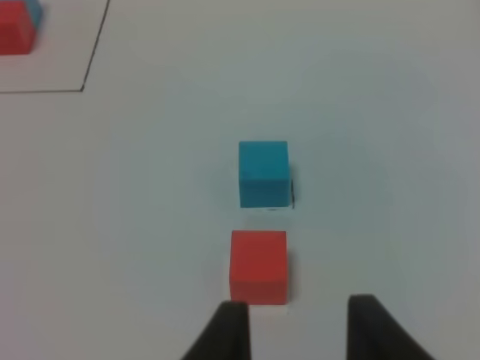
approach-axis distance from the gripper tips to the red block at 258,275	21.1 cm
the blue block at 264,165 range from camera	41.9 cm
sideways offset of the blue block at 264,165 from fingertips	0.4 cm to the left
